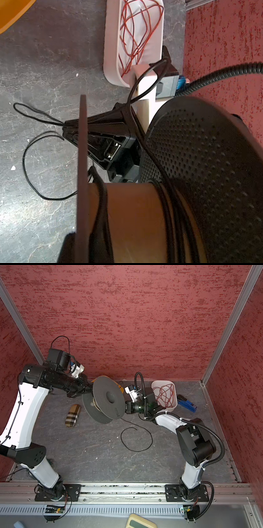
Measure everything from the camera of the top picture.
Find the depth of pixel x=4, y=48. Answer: 14.0 inches
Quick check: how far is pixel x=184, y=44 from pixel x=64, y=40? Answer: 22.0 inches
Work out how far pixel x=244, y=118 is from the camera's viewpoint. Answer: 30.3 inches
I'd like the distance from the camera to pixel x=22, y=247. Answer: 16.5 inches
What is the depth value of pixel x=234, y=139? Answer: 4.0 inches
